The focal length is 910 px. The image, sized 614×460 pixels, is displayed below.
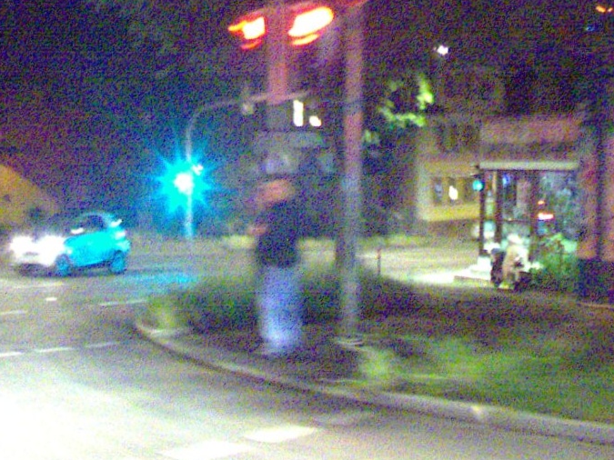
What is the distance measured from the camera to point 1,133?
45.7 metres

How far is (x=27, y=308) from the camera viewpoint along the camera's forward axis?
13355 mm

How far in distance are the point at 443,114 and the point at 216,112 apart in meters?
19.4

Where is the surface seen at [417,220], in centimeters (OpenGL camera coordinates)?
(594, 54, -5238)

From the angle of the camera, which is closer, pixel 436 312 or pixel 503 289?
pixel 436 312

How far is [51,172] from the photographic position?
46.7 meters

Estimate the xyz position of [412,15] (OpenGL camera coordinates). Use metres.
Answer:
(1.33, 2.74, -12.27)

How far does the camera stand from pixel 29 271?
1989cm

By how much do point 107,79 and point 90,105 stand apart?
736 centimetres

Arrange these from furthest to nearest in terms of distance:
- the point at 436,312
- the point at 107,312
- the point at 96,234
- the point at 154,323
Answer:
the point at 96,234 → the point at 436,312 → the point at 107,312 → the point at 154,323

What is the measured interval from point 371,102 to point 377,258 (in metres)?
3.55

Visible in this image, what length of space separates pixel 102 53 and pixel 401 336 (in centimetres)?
2516

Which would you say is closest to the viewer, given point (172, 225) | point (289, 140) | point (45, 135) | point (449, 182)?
point (172, 225)

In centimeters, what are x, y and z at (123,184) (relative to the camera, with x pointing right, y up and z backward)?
(-978, 235, -4737)

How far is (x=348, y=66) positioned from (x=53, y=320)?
24.1 ft

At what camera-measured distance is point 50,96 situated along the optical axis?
46.3 meters

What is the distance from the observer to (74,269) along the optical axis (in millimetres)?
20861

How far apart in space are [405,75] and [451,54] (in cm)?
165

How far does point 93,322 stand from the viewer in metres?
11.5

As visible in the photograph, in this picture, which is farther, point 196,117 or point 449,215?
point 449,215

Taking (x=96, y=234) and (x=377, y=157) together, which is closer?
(x=96, y=234)

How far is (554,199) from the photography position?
24.2 metres

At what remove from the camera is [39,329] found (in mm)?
10616
